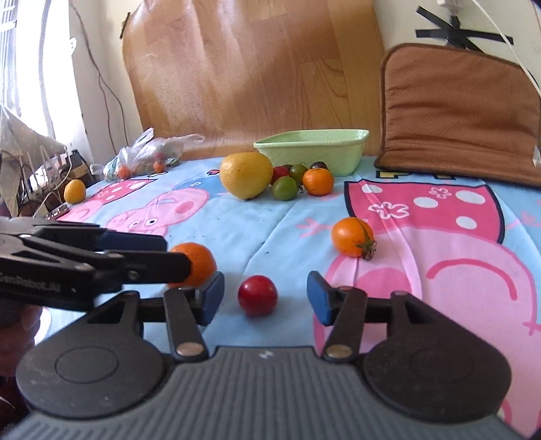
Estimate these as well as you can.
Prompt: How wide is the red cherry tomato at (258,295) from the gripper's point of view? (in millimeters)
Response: ~24 millimeters

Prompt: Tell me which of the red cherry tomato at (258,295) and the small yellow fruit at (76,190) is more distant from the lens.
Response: The small yellow fruit

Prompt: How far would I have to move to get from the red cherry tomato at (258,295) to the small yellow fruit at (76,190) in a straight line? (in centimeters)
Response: ~59.2 centimeters

